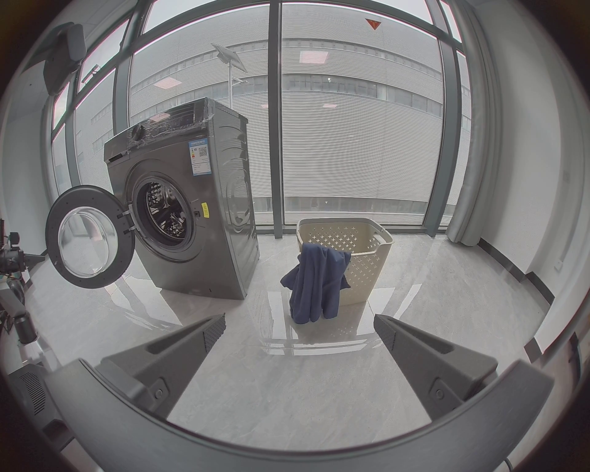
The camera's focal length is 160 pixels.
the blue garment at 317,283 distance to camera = 0.547 meters.
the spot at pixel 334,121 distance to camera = 1.006 meters.
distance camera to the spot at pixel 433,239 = 1.251 meters.
